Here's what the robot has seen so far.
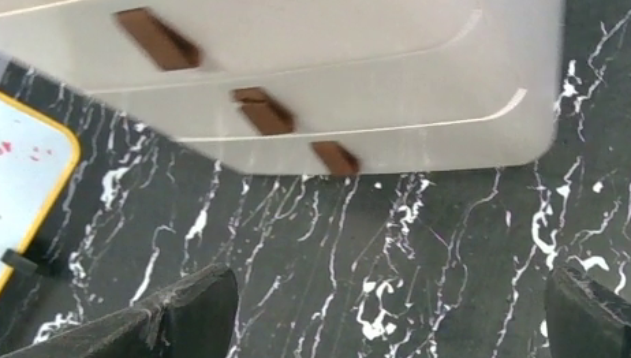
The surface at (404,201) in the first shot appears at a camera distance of 418mm.
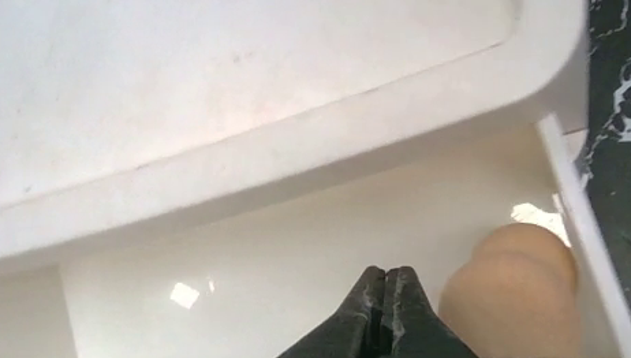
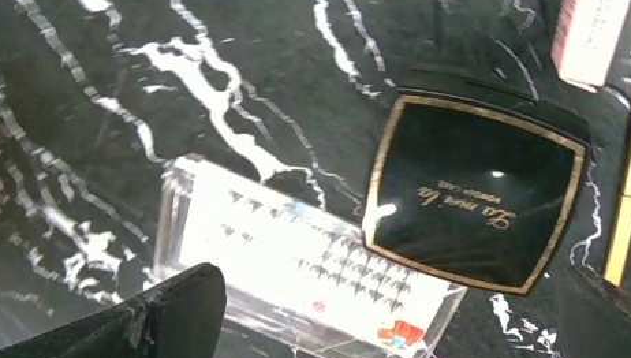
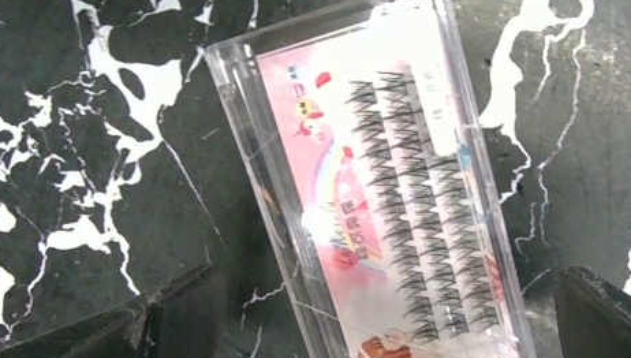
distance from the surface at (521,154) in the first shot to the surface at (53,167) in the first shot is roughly 430mm
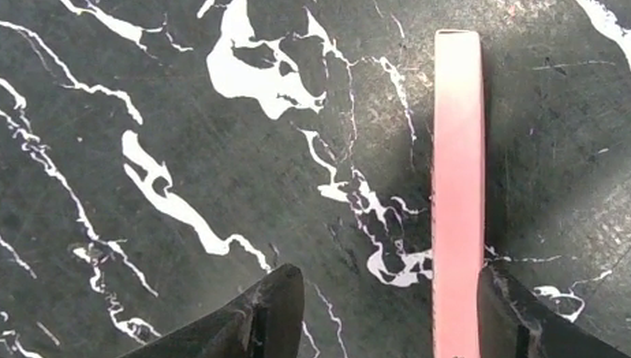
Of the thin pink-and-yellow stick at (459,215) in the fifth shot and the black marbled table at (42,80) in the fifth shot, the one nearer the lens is the thin pink-and-yellow stick.
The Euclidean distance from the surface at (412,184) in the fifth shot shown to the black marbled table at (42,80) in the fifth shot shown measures 131mm.
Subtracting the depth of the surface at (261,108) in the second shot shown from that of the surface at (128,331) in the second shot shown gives 94mm.
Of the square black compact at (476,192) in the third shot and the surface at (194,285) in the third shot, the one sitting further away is the square black compact at (476,192) in the third shot.
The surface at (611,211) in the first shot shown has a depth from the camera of 335mm.
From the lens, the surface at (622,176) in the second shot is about 347mm away.
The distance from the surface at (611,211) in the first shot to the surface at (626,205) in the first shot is 9mm.
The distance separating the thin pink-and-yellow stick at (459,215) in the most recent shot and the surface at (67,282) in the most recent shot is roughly 151mm.
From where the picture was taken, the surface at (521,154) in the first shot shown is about 363mm away.
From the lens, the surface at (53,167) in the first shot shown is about 588mm away.
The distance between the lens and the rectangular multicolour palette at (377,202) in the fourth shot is 173mm.
